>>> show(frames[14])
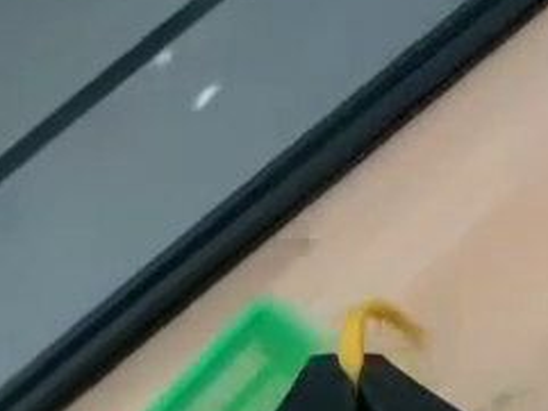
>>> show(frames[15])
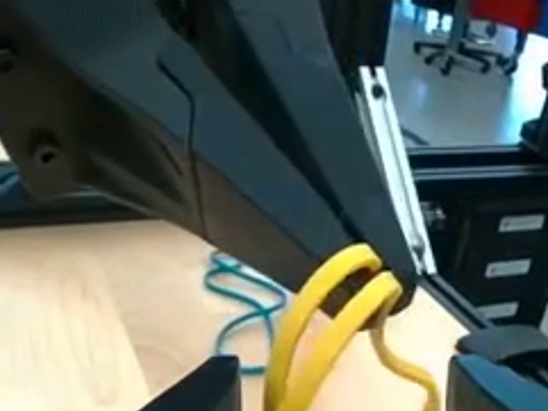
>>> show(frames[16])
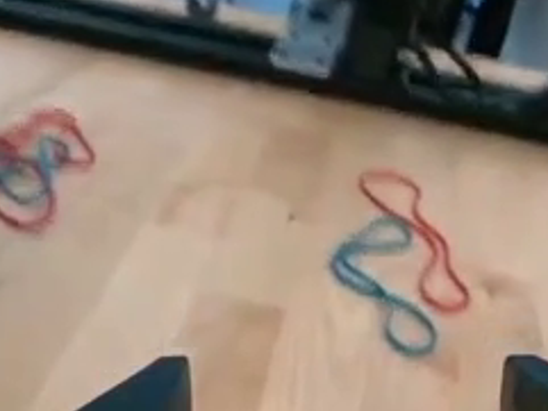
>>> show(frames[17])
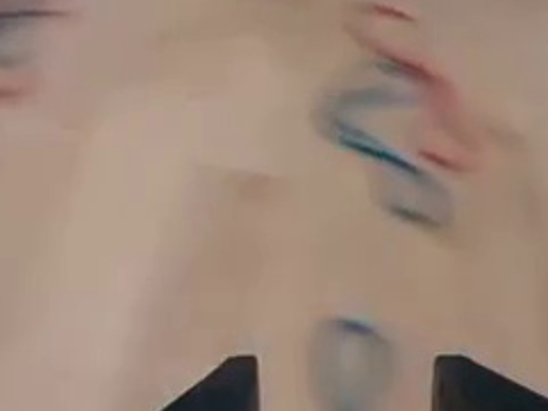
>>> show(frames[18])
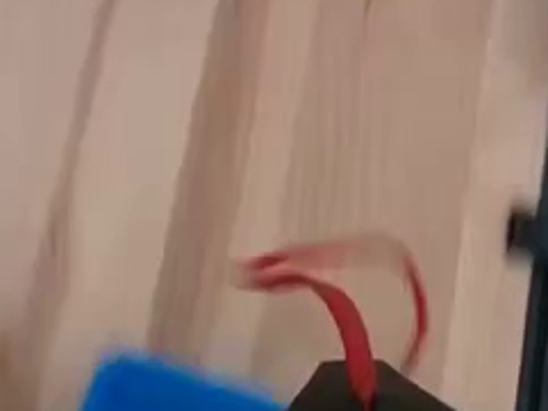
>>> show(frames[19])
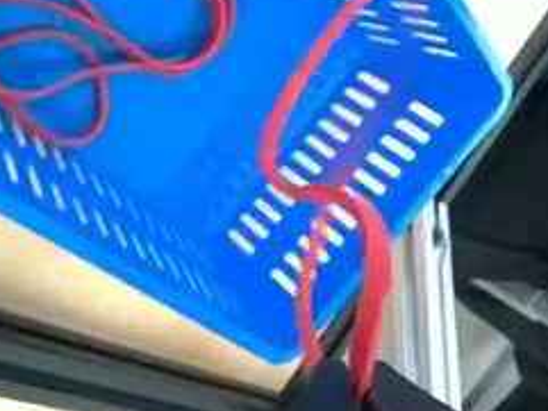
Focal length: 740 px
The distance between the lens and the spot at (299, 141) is 0.26 m.
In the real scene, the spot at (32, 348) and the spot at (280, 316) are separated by 0.08 m, point to point.
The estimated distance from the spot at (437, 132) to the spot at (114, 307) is 0.13 m.
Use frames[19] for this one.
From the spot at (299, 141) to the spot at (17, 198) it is 0.12 m.
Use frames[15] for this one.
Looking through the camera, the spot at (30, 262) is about 0.44 m away.
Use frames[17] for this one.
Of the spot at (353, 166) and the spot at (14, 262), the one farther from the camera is the spot at (353, 166).
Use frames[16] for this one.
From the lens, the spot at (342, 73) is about 0.63 m away.
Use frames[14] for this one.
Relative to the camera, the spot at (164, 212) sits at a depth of 1.47 m.
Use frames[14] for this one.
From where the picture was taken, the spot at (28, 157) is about 1.66 m away.
